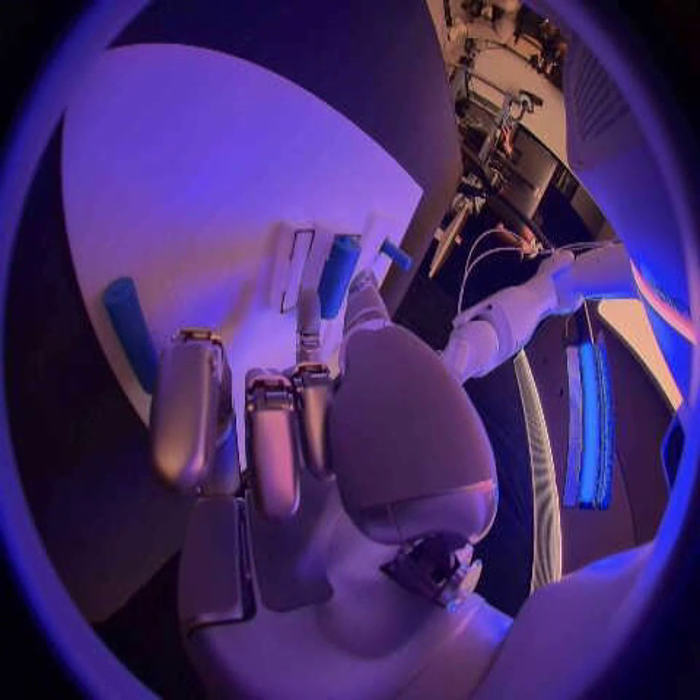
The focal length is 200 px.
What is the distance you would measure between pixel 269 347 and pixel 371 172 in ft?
0.525

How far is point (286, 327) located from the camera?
0.588ft

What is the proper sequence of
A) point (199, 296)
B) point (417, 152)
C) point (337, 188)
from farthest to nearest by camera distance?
point (417, 152)
point (337, 188)
point (199, 296)

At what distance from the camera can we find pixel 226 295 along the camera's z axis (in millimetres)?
105

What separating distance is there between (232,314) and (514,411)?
8.159ft

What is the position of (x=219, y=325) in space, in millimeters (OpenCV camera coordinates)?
(-81, -11, 110)

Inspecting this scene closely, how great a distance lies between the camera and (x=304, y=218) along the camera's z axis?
12.3cm

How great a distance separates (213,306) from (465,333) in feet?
1.235

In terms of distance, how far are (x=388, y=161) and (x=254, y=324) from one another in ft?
0.585

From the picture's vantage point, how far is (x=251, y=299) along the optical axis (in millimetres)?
125

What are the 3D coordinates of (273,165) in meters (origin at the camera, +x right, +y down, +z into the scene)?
(-0.038, -0.078, 0.083)

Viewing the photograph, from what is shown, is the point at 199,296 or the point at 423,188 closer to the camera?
the point at 199,296

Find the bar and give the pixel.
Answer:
(129, 328)

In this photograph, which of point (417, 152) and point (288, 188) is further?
point (417, 152)

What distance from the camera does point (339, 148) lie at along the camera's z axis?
0.109m

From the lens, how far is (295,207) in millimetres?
112

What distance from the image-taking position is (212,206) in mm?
70

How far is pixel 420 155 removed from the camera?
20.6 centimetres
